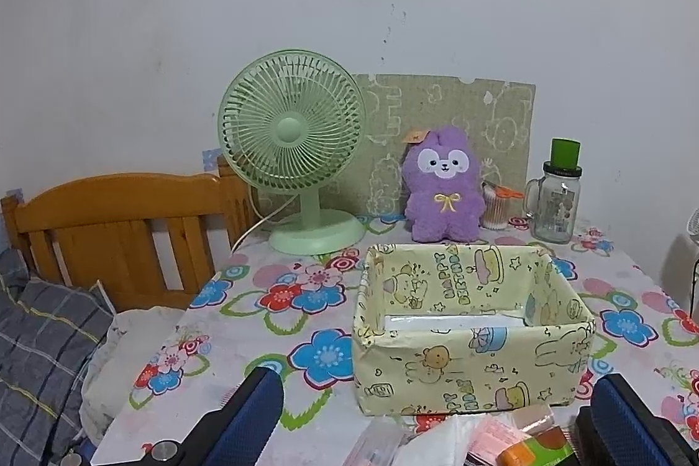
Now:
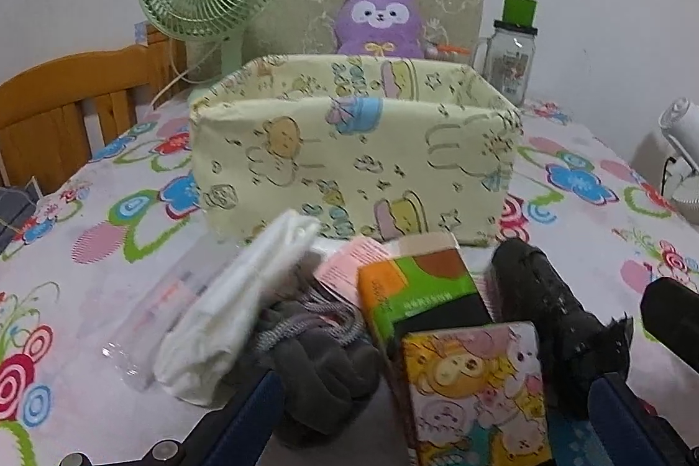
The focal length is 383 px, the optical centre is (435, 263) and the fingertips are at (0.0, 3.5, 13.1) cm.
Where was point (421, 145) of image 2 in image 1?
[531, 354]
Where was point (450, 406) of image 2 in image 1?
out of view
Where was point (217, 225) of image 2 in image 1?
[370, 406]
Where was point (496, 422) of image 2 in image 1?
out of view
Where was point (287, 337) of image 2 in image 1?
out of view
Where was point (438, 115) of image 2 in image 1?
[544, 335]
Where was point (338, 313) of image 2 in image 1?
out of view
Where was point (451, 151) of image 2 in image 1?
[550, 355]
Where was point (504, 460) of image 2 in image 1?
out of view
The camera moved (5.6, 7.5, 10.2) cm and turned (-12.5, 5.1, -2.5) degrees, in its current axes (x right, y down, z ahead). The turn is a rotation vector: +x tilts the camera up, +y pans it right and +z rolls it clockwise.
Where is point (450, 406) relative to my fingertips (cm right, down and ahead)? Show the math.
Same point in image 1: out of view, so can't triangulate
Depth by eye ~ 12.0 cm
Right of the camera ~ 0.5 cm
Down from the camera ~ 4.7 cm
From the fingertips = (right, down, depth) - fingertips = (0.5, 4.7, 12.0) - (0.0, 3.5, 13.1) = (0.5, 1.2, -1.1) cm
Between the fingers? yes
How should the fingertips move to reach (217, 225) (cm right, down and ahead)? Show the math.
Same point in image 1: (370, 406)
Lens distortion: too large to triangulate
Depth by eye ~ 22.1 cm
Right of the camera ~ -14.3 cm
Down from the camera ~ -2.4 cm
From the fingertips = (right, down, depth) - fingertips = (-14.3, -2.4, 22.1) - (0.0, 3.5, 13.1) = (-14.3, -5.9, 9.0) cm
Between the fingers? no
